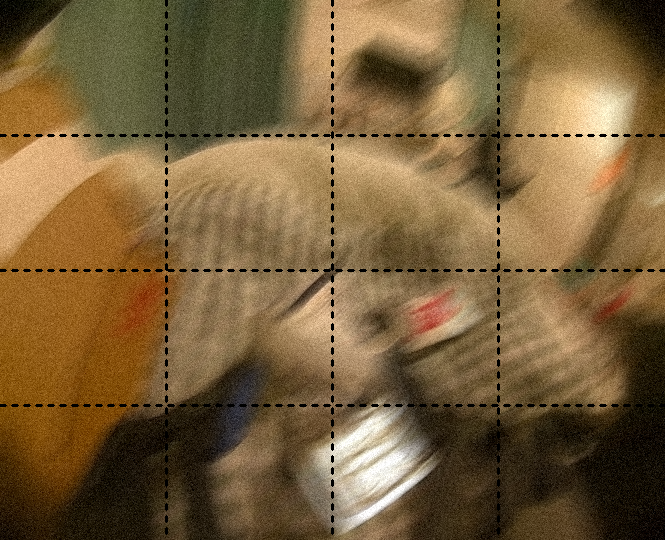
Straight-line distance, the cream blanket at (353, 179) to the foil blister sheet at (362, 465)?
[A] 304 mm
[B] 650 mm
[A] 304 mm
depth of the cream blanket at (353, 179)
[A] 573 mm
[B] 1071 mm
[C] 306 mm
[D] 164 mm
[C] 306 mm
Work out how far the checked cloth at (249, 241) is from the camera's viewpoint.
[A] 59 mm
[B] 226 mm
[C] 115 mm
[B] 226 mm
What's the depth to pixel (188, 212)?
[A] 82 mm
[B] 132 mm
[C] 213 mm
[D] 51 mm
[C] 213 mm
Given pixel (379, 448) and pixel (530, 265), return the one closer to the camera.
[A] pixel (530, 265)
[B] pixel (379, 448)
[B] pixel (379, 448)
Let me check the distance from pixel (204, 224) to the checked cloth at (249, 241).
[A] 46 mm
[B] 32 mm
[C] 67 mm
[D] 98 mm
[A] 46 mm
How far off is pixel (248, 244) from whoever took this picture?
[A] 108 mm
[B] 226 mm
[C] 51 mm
[B] 226 mm
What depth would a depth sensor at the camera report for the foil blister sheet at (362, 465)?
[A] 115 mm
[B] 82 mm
[A] 115 mm
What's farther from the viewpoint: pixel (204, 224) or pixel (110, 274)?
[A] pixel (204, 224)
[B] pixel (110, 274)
[A] pixel (204, 224)
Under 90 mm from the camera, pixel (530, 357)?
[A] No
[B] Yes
[A] No
